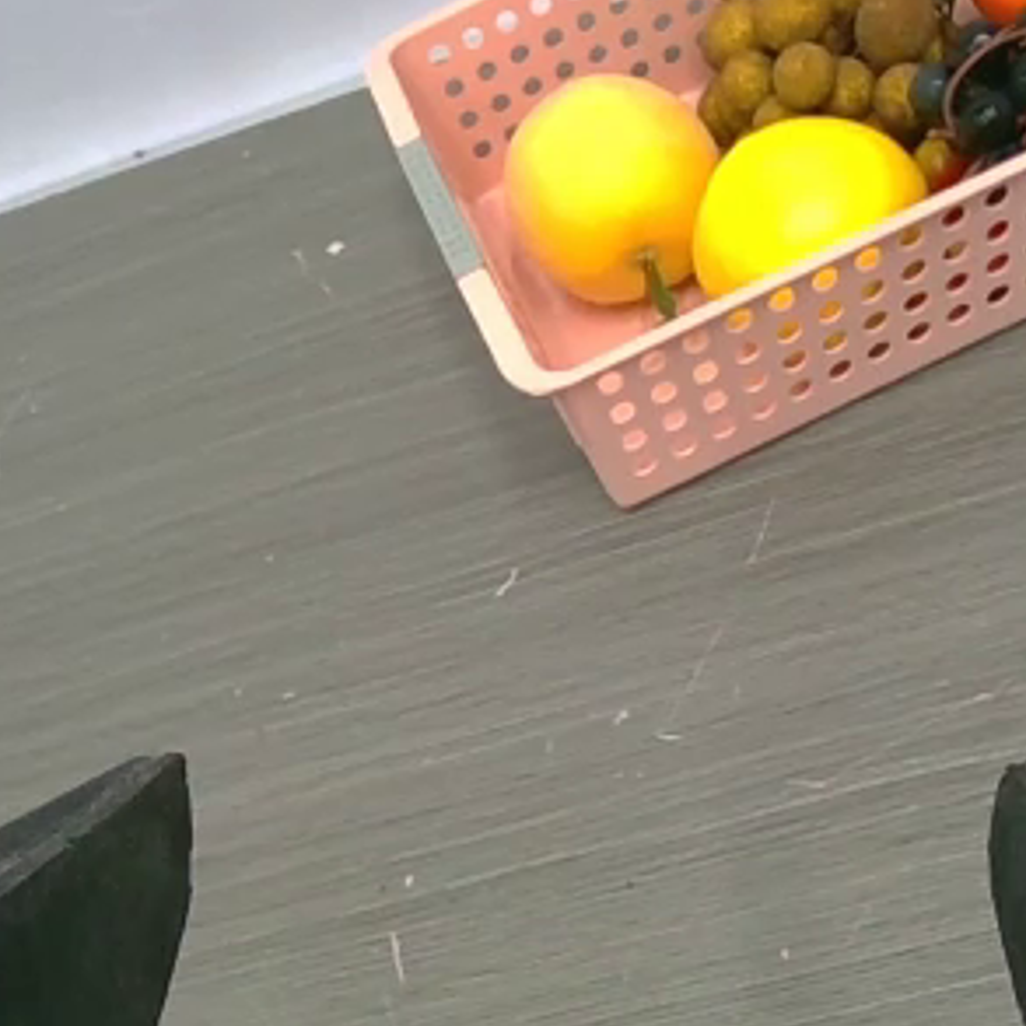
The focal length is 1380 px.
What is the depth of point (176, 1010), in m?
0.44
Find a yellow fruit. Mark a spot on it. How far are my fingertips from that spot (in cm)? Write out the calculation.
Where the fingertips would meet: pixel (584, 790), depth: about 14.9 cm
Yellow fruit: pixel (611, 155), depth: about 48.8 cm
Ahead = object depth - fingertip depth = 48.8 - 14.9 = 33.9 cm
Right of the fingertips: about 0.5 cm
Down from the fingertips: about -18.4 cm
Total distance = sqrt(ahead^2 + right^2 + down^2) = sqrt(33.9^2 + 0.5^2 + (-18.4)^2) = 38.6 cm
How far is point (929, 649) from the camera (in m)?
0.43
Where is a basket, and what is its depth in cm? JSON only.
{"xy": [667, 400], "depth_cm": 45.0}
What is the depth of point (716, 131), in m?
0.53
